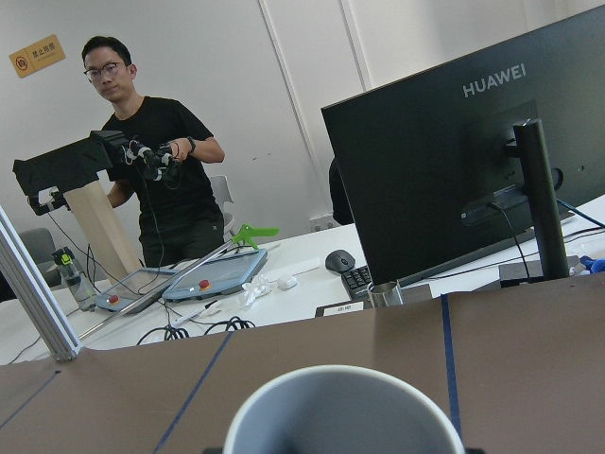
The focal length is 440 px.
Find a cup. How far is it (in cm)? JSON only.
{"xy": [335, 409], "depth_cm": 16.8}
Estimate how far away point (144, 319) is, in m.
1.288
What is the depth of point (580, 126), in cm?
72.8
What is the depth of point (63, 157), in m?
1.499
